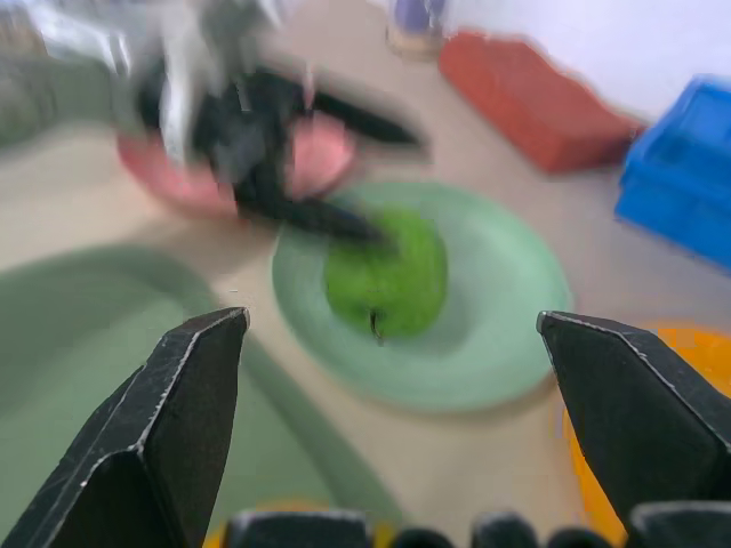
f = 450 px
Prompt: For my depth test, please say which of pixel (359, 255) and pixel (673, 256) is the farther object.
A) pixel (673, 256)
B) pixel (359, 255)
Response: A

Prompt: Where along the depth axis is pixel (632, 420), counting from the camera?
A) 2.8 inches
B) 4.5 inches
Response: A

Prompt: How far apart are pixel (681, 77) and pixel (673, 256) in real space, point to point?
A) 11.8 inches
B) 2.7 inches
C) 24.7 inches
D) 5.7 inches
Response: A

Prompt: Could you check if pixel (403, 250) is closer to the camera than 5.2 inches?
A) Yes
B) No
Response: B

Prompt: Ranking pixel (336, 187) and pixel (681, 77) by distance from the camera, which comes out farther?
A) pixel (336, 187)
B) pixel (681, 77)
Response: B

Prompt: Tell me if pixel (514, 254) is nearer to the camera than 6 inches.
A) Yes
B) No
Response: B

